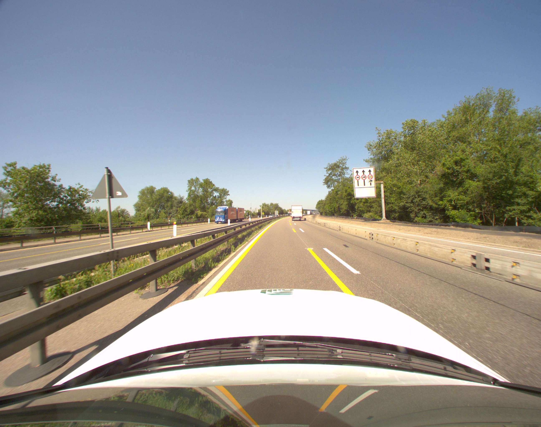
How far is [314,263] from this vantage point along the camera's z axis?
641 centimetres

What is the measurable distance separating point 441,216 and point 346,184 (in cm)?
3183

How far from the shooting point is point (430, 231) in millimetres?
13884

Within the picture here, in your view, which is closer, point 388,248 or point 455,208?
point 388,248

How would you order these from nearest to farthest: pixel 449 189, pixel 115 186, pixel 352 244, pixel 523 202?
pixel 115 186 → pixel 352 244 → pixel 523 202 → pixel 449 189

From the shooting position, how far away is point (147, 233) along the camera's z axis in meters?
25.1

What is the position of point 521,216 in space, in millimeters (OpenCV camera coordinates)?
(17203, 256, 14112)

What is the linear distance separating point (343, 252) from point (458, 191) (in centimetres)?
1660

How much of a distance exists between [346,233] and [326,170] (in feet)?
136

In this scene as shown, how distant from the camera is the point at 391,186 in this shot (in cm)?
3021

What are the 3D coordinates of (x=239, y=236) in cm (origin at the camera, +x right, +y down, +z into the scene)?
(-228, 158, 1344)

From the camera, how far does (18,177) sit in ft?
66.4

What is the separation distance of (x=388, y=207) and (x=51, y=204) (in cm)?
4095

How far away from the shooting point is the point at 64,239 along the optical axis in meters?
19.8

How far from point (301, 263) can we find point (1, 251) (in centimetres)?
1941

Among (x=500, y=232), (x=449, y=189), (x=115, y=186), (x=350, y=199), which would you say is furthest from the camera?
(x=350, y=199)

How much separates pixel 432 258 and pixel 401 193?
21828mm

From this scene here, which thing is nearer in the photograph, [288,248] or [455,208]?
[288,248]

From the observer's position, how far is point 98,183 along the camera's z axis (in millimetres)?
5019

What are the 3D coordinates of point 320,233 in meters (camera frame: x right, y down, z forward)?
(3.73, 1.65, 16.23)

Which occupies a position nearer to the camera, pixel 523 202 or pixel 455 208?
pixel 523 202

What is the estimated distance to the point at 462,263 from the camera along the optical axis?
17.9 feet

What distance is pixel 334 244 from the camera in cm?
1019
